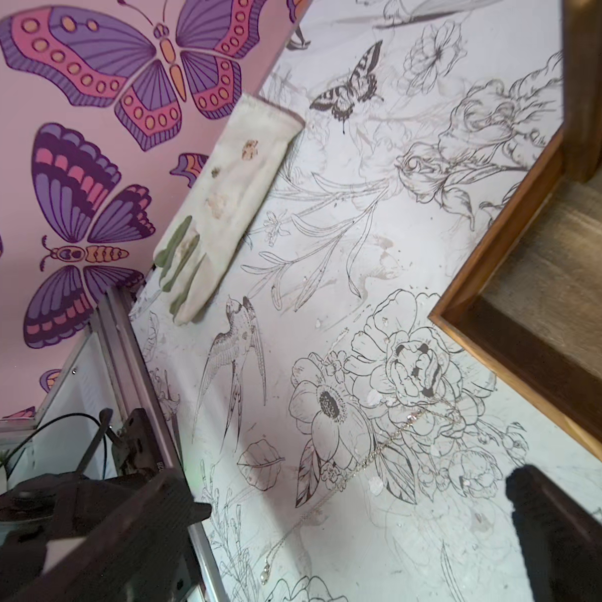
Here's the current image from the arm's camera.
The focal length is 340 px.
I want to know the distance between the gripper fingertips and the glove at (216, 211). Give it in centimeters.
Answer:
37.2 cm in a straight line.
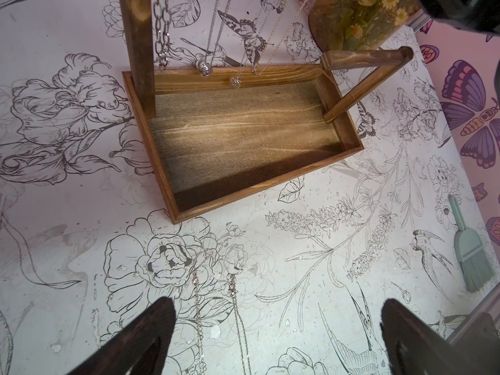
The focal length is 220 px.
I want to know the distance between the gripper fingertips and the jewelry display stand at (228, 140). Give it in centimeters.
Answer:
23.0 cm in a straight line.
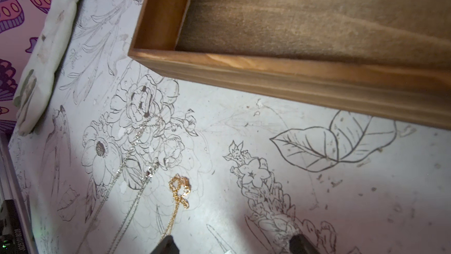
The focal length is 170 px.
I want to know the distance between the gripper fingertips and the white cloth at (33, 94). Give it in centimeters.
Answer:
42.4 cm in a straight line.
